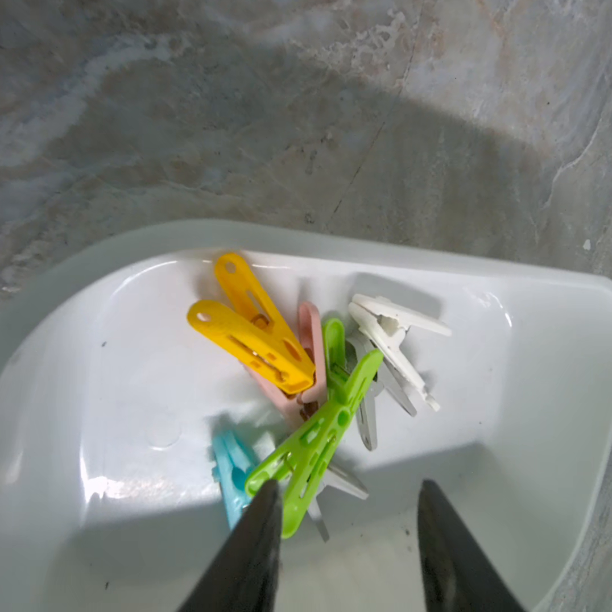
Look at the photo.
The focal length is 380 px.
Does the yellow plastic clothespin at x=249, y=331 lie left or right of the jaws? Left
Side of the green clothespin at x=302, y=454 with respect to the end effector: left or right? Left
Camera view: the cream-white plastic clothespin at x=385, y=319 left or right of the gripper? Right
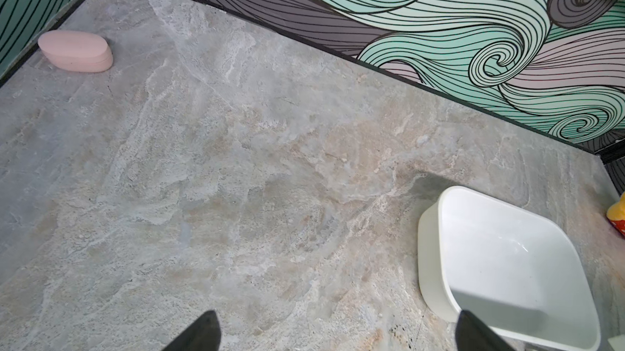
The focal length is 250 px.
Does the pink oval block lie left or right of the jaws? Left
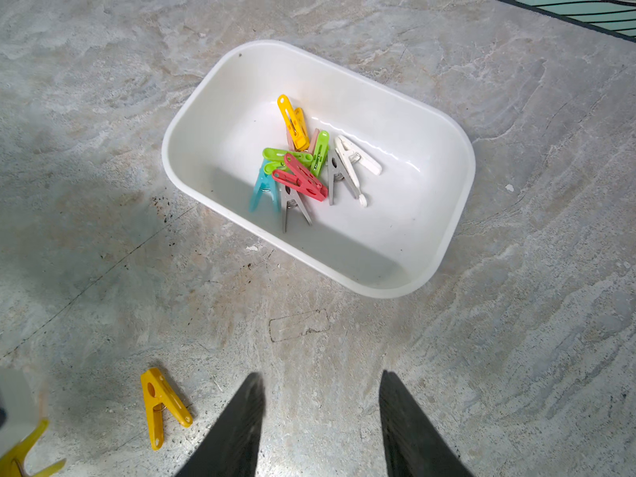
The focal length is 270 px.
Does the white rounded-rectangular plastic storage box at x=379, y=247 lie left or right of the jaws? Right
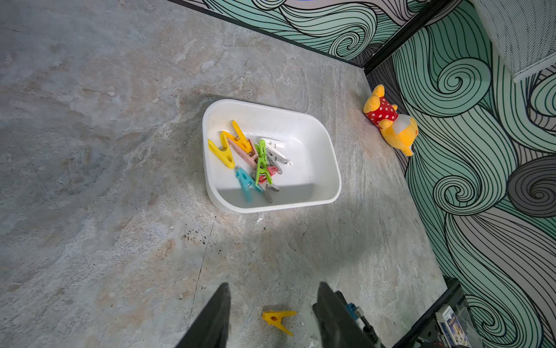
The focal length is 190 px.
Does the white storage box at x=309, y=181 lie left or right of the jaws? Right
